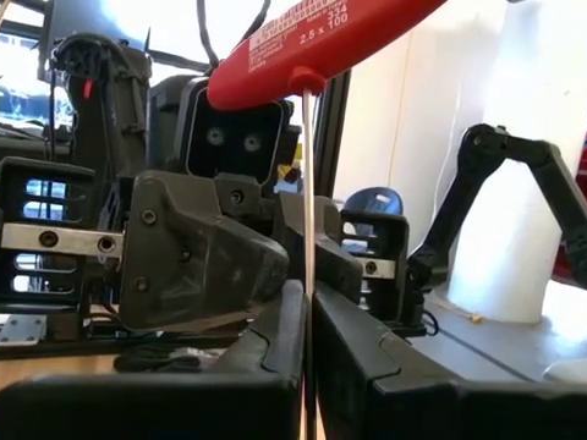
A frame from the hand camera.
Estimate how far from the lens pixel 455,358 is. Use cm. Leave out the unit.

225.1

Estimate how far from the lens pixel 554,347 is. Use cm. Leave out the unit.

264.3

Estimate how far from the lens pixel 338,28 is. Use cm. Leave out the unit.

9.6

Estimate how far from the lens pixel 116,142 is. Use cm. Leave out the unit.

33.2

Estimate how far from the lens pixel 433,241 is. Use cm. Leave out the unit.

76.1

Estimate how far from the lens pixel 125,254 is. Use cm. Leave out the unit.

13.3

